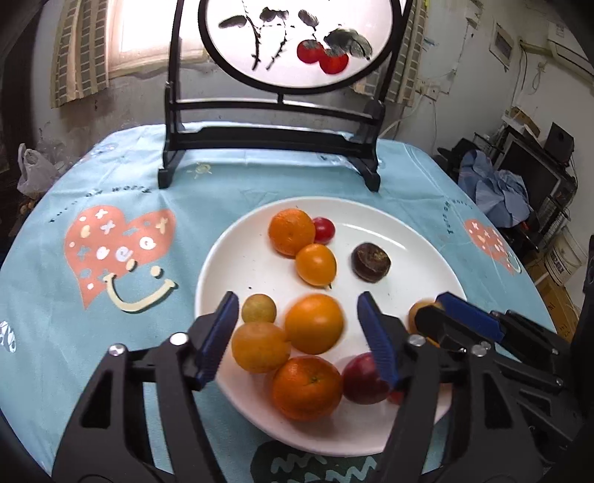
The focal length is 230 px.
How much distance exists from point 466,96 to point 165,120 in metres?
1.451

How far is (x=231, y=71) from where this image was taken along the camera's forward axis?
271 mm

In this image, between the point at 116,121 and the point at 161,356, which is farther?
the point at 116,121

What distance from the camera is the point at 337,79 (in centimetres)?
28.3

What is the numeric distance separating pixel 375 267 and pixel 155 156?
1.308 feet

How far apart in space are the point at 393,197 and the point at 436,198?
0.354 ft

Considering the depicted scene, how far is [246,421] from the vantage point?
0.384 ft

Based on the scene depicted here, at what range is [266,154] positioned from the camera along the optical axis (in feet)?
1.291

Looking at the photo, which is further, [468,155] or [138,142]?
[468,155]

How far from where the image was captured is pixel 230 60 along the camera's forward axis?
26.1 centimetres

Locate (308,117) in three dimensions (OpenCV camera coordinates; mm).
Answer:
(50, -521, 914)

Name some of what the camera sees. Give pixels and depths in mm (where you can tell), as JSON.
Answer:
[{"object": "orange", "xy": [314, 323], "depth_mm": 136}, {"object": "blue tablecloth", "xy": [92, 207]}, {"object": "plate", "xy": [404, 237], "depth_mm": 253}]

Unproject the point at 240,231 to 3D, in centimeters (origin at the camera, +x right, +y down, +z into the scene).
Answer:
(-5.3, -0.4, 20.9)

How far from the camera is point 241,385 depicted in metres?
0.118

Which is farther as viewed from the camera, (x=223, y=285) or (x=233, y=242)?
(x=233, y=242)

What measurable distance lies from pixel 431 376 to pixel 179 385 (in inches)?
3.08

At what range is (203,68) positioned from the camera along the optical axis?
67.4 centimetres

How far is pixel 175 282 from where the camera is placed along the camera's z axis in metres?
0.185
